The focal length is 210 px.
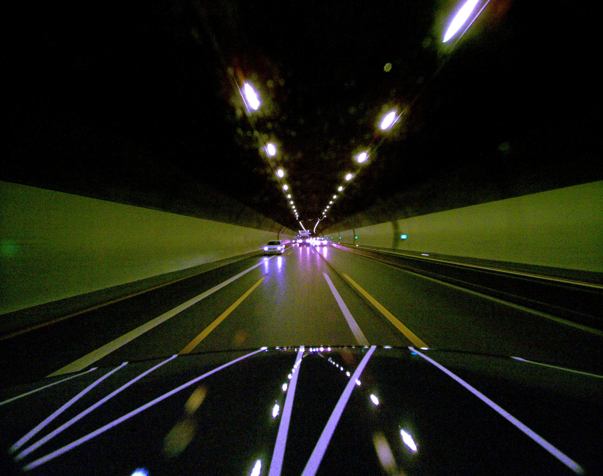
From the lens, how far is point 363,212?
30.8 meters

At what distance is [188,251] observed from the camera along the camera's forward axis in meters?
12.6

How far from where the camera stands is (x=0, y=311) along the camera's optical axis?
4.71 metres

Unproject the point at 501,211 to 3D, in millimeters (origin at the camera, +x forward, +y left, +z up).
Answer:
(10470, -9832, 1415)

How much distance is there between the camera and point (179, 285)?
27.1 ft

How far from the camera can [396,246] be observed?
2283 centimetres

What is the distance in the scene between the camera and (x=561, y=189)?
7.85 m

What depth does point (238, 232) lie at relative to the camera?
2169cm

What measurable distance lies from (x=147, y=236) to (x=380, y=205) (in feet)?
70.5

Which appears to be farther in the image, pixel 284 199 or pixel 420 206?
pixel 284 199

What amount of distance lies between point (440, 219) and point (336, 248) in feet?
55.1

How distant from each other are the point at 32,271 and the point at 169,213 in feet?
18.0

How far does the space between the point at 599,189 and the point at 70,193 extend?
16.3 metres

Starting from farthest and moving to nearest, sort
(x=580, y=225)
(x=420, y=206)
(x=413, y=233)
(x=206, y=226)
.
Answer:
1. (x=413, y=233)
2. (x=420, y=206)
3. (x=206, y=226)
4. (x=580, y=225)

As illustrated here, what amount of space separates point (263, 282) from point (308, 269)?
11.4 ft

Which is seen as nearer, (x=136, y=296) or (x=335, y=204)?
(x=136, y=296)

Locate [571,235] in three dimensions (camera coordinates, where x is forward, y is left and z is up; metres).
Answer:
(7.82, -9.91, 0.17)

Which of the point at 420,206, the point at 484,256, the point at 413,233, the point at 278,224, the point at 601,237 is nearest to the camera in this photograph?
the point at 601,237

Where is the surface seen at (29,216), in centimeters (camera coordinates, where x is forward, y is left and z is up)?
(532, 686, 60)

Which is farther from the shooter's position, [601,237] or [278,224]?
[278,224]

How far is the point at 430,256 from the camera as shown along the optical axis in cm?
1494

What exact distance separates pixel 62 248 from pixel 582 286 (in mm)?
15213

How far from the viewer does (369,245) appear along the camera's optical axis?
31.6 metres
